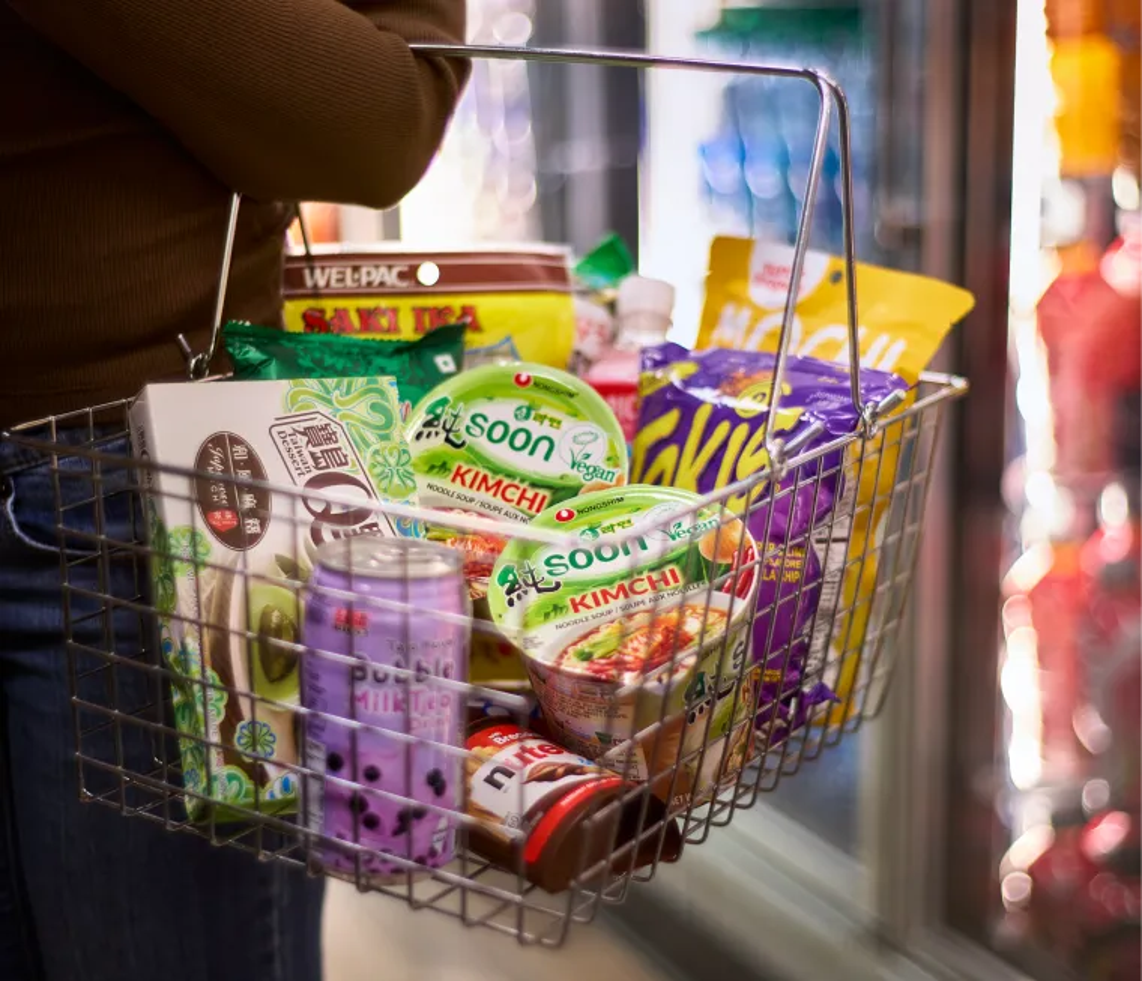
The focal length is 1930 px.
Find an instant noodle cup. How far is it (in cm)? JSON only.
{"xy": [639, 634], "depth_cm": 74.6}
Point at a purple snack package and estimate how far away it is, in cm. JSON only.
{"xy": [728, 452], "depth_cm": 87.9}
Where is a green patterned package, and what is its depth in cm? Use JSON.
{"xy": [254, 558], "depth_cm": 76.9}
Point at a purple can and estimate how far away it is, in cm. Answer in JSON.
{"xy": [383, 703], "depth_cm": 71.7}
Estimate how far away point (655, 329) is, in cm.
101.5
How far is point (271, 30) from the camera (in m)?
0.798
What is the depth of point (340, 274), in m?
1.057
